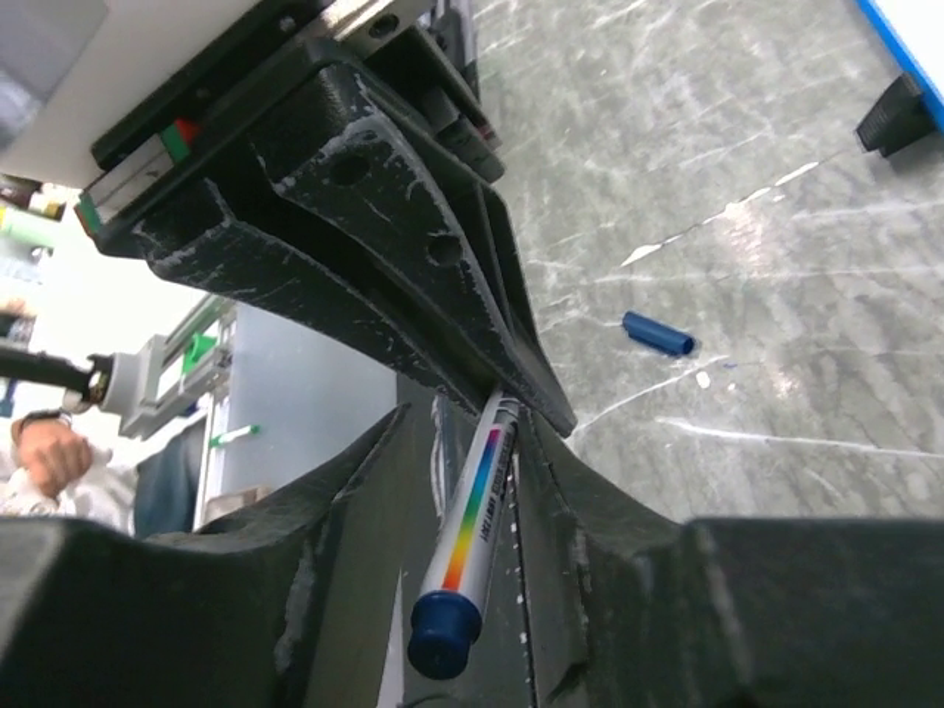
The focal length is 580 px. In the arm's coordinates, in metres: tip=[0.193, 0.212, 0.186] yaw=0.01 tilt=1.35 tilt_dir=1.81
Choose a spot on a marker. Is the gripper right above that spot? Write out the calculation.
Marker: pixel (447, 615)
Going straight down, the gripper lands at: (750, 492)
Error right in the image ≈ 0.040 m, after correcting for the viewing angle (in raw pixels, the point is left of the landing spot)
Error up in the image ≈ -0.042 m
Image right, in the arm's axes = (cos(yaw), sin(yaw)) = (cos(0.01), sin(0.01)) = (1.000, 0.010)
Image up, in the arm's axes = (-sin(yaw), cos(yaw)) = (-0.010, 1.000)
Move = error right * image right + error up * image up = 0.040 * (1.000, 0.010) + (-0.042) * (-0.010, 1.000) = (0.040, -0.042) m
Goal = tip + move = (0.193, 0.212) + (0.040, -0.042) = (0.233, 0.170) m
Length of the move = sqrt(0.040^2 + (-0.042)^2) = 0.058 m
Lined up (within 0.02 m)? 0.058 >= 0.02, so no
